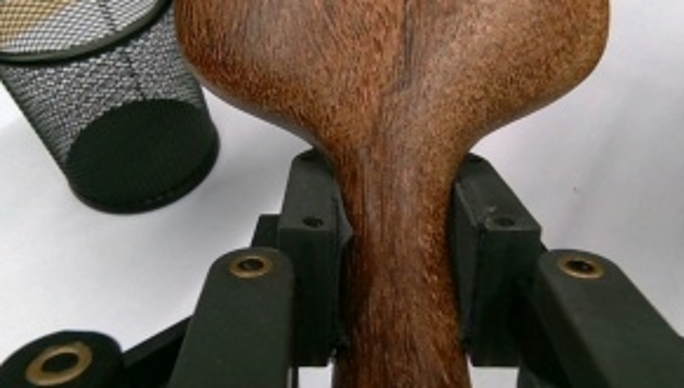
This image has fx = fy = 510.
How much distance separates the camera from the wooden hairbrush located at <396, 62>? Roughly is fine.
9 cm.
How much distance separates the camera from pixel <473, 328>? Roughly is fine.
8 cm.
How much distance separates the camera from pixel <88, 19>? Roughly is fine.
26 cm.
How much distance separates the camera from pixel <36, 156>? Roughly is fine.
29 cm.
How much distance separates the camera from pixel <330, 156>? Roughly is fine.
9 cm.
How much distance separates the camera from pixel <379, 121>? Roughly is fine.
9 cm.
